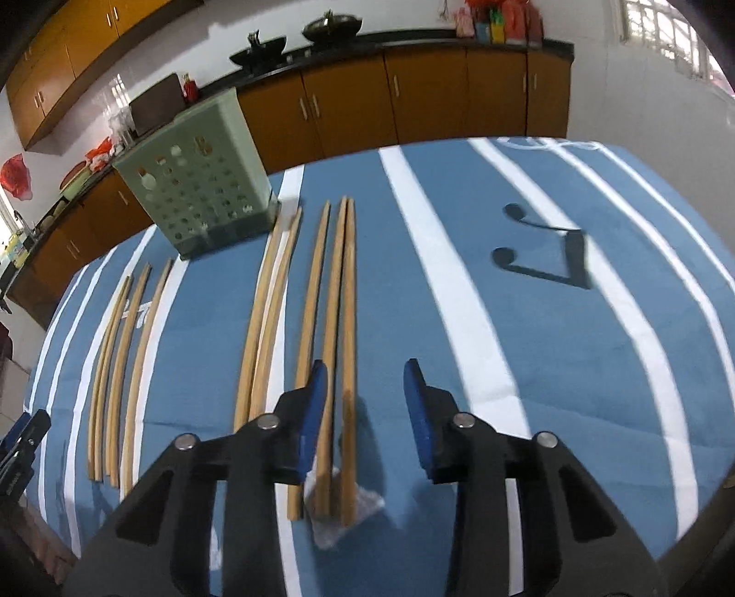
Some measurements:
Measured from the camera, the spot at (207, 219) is 25 centimetres away.
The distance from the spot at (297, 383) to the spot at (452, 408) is 10 centimetres.
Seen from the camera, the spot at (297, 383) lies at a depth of 16 centimetres.
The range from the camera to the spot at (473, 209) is 24 centimetres.
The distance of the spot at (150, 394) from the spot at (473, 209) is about 33 centimetres.
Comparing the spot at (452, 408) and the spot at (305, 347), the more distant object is the spot at (305, 347).
